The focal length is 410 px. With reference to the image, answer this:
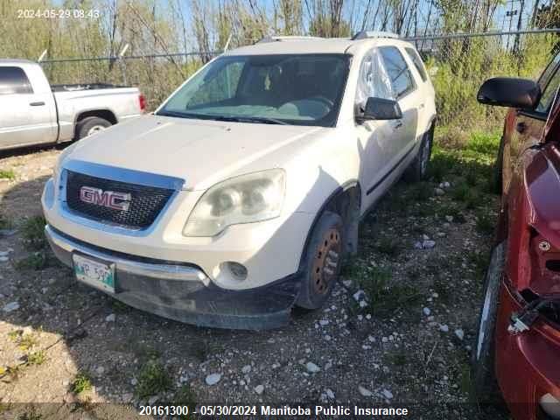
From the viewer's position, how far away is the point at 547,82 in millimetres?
3107

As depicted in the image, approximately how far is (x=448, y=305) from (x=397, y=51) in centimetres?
278

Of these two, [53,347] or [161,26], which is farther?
[161,26]

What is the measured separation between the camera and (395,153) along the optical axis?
3.90 metres

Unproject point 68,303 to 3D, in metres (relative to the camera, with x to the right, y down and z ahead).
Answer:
(-1.51, 0.67, 2.95)

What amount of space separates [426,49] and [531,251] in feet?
25.0

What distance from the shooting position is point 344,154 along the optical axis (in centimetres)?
279

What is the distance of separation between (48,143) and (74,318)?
17.2 feet

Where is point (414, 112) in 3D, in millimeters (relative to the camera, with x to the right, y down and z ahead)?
(1412, -1026, 4340)

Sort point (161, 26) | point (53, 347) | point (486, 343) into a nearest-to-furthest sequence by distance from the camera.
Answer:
point (486, 343) → point (53, 347) → point (161, 26)

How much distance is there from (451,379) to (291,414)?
0.92 m

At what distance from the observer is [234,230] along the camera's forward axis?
212 centimetres

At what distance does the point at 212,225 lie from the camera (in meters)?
2.16

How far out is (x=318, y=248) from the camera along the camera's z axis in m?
2.54

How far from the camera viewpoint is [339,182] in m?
2.70

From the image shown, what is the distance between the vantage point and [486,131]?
730 cm

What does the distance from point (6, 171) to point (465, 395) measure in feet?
20.7

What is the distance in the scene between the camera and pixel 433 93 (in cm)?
527

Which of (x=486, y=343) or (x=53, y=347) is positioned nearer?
(x=486, y=343)

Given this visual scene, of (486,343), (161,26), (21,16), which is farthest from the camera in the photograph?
(21,16)

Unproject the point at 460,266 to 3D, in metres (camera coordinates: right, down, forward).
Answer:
(1.47, 0.46, 3.37)

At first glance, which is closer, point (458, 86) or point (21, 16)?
point (458, 86)

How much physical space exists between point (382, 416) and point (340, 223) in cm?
118
